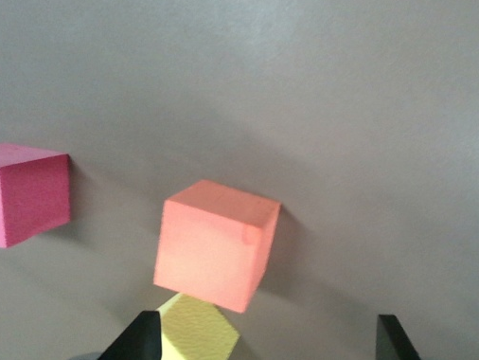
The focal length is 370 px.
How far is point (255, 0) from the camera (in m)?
0.240
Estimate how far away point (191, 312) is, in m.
0.280
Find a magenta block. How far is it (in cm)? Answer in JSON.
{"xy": [24, 194], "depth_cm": 26.1}
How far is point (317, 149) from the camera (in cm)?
25.7
